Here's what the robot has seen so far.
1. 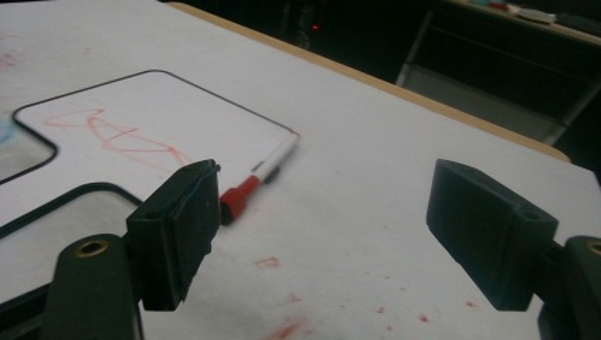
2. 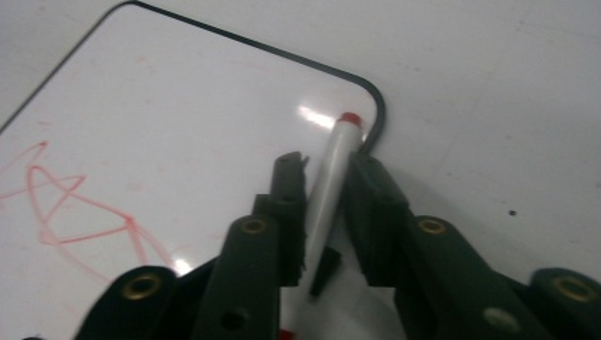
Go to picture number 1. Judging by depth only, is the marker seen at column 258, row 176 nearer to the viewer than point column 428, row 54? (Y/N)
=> Y
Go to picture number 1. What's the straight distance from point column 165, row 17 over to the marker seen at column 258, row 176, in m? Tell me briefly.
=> That's roughly 0.43 m.
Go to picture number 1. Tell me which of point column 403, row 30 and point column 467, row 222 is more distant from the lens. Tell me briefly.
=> Point column 403, row 30 is further away.
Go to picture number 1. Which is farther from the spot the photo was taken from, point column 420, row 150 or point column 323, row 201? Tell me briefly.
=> Probably point column 420, row 150.
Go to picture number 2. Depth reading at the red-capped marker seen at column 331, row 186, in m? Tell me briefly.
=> It's 0.09 m away.
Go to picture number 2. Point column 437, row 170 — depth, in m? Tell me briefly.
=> It's roughly 0.11 m from the lens.
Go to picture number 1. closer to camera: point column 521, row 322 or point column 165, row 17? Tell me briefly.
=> Point column 521, row 322 is closer.
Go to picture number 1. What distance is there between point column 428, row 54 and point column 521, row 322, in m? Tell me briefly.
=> About 1.57 m, straight-line.
